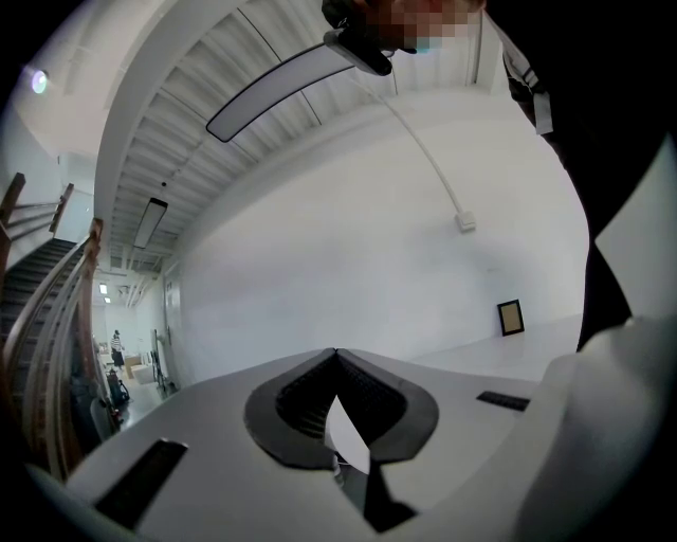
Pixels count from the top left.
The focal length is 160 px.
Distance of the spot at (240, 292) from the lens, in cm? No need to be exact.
Depth: 116 cm.

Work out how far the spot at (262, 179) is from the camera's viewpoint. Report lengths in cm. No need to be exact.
Roughly 125 cm from the viewpoint.

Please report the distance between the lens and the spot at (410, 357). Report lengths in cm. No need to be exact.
68 cm from the camera.

